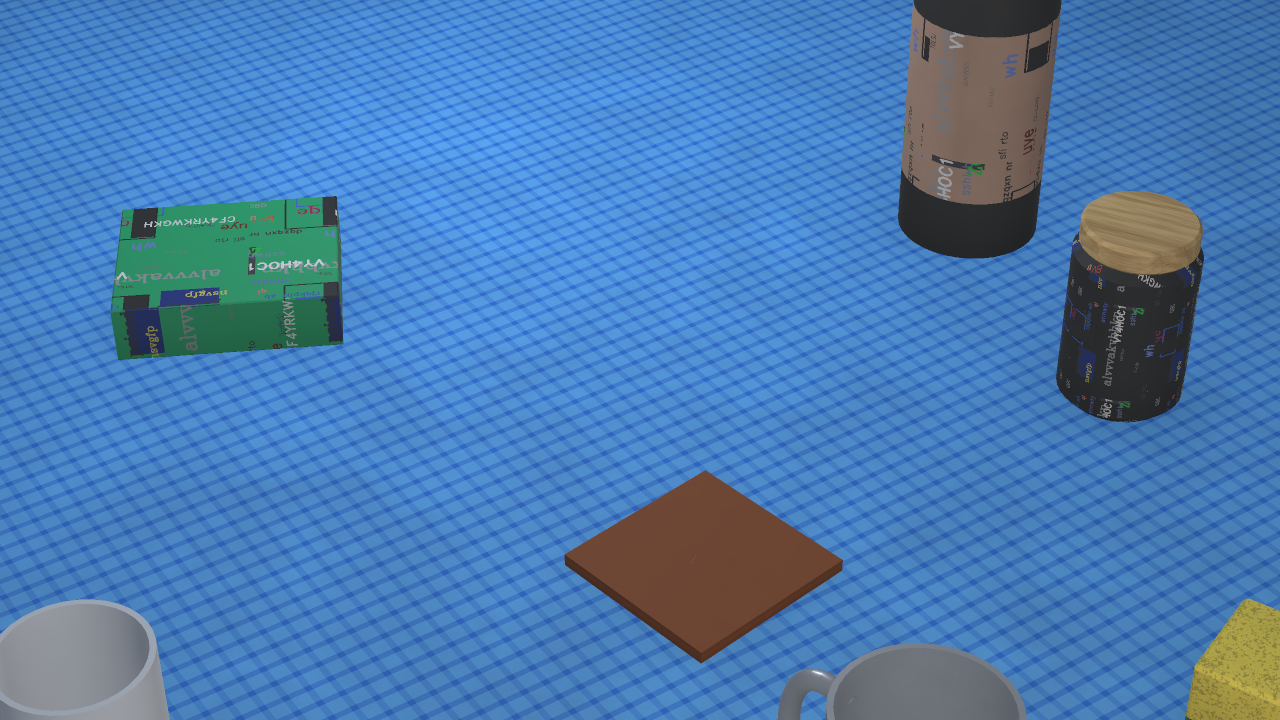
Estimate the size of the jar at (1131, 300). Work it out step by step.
Physical size ≈ 12.9 cm
Endpoints: (1116, 421), (1145, 192)
Size in the image = sqrt((1145 - 1116)^2 + (421 - 192)^2) = 231 px
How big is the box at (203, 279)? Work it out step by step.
Physical size ≈ 13.3 cm
Endpoints: (113, 285), (341, 270)
Size in the image = sqrt((341 - 113)^2 + (285 - 270)^2) = 228 px
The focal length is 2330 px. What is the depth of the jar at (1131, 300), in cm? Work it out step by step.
Depth = focal length * physical size / size in the image = 2330 * 12.9 / 231 = 130.1 cm
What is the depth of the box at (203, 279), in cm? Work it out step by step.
Depth = focal length * physical size / size in the image = 2330 * 13.3 / 228 = 135.9 cm
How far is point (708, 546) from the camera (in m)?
1.23
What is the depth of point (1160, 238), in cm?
126.4
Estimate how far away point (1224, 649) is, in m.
1.11
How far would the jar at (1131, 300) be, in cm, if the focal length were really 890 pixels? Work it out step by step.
Depth = focal length * physical size / size in the image = 890 * 12.9 / 231 = 49.7 cm
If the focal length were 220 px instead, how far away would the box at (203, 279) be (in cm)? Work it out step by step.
Depth = focal length * physical size / size in the image = 220 * 13.3 / 228 = 12.8 cm
